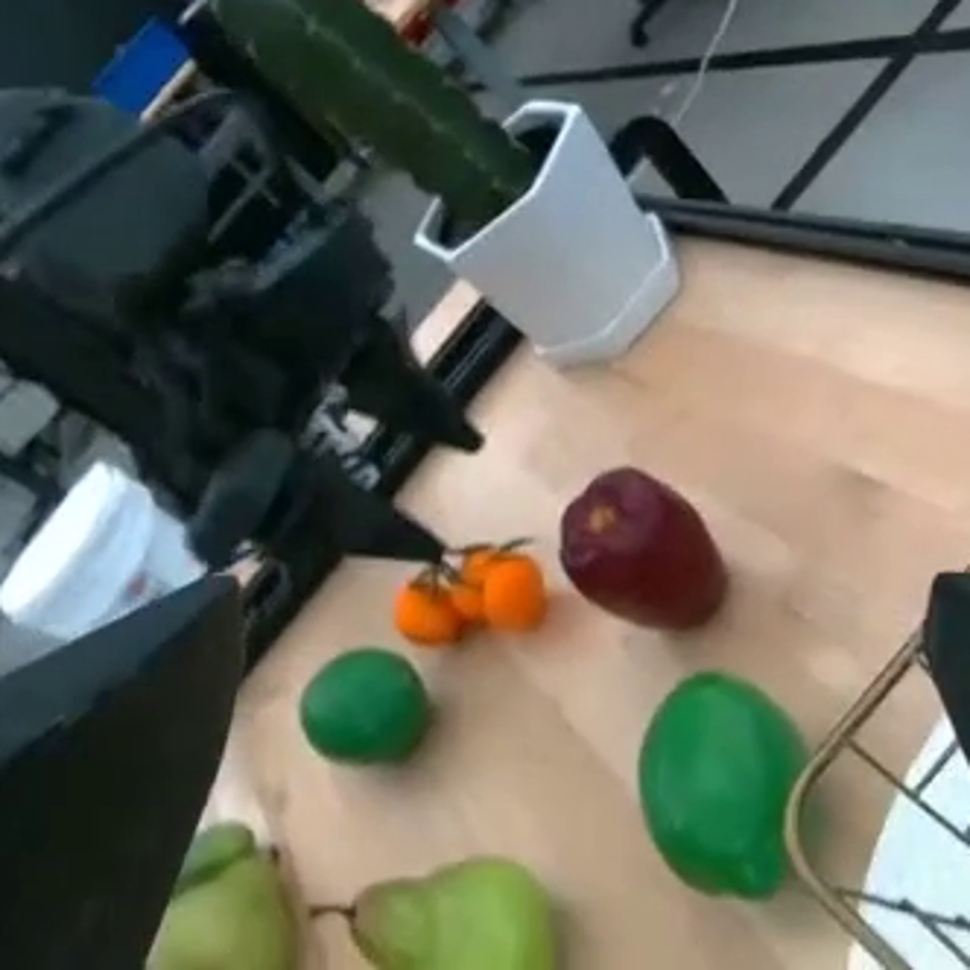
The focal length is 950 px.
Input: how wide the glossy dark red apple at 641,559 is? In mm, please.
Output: 84
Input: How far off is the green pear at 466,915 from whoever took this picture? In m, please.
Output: 0.392
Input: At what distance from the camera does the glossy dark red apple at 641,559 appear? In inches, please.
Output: 16.9
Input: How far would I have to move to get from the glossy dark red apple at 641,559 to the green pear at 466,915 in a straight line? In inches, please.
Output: 6.6
